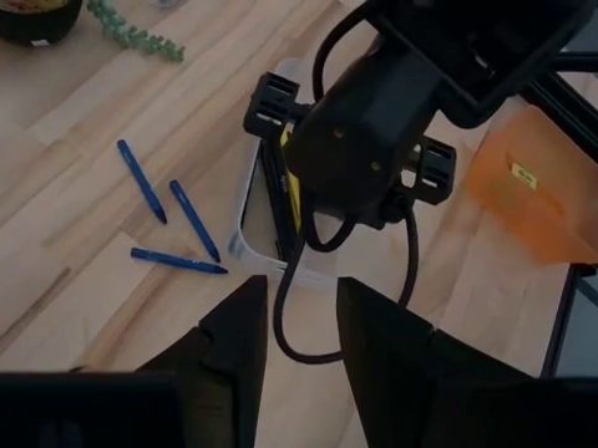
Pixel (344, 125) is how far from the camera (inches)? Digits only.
7.9

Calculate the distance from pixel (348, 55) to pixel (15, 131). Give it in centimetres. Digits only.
38.8

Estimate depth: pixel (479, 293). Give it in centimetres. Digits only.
50.1

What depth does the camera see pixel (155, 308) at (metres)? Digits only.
0.340

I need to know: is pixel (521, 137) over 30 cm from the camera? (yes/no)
yes

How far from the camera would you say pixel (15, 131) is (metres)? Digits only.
0.330

